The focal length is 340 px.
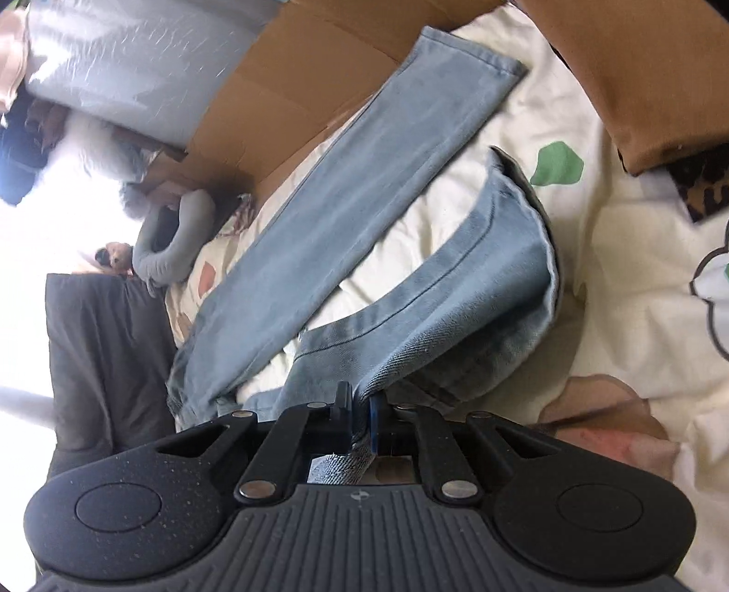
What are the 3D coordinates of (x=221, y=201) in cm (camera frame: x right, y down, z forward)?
(-37.0, -24.8, 81.5)

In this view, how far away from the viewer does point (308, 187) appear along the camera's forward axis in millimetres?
512

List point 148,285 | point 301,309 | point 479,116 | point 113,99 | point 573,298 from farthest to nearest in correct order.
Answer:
1. point 148,285
2. point 113,99
3. point 301,309
4. point 479,116
5. point 573,298

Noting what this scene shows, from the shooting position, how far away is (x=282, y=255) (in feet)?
1.673

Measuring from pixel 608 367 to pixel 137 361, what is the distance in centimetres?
95.7

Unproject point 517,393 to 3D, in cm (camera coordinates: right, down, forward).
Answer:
(9.8, 6.1, 19.7)

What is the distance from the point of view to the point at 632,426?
13.6cm

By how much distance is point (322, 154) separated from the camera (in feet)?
1.655

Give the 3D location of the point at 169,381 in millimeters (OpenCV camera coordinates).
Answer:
(-474, 201, 717)

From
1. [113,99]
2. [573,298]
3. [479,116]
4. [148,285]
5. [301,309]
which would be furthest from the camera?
[148,285]

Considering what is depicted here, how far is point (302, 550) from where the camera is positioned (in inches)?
1.58

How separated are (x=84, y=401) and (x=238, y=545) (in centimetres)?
93.2

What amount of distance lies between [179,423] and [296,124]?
71.5 centimetres

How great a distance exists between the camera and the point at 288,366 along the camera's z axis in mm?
432

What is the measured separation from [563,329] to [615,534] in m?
0.172

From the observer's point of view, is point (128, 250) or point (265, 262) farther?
point (128, 250)

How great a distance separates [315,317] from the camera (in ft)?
1.368

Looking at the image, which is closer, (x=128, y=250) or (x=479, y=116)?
(x=479, y=116)

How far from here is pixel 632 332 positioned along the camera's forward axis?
14.6 cm

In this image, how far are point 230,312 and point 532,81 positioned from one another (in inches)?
23.49

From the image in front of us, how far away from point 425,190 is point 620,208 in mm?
195

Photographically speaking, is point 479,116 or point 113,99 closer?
point 479,116

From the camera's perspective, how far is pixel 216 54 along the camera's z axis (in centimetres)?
47.6
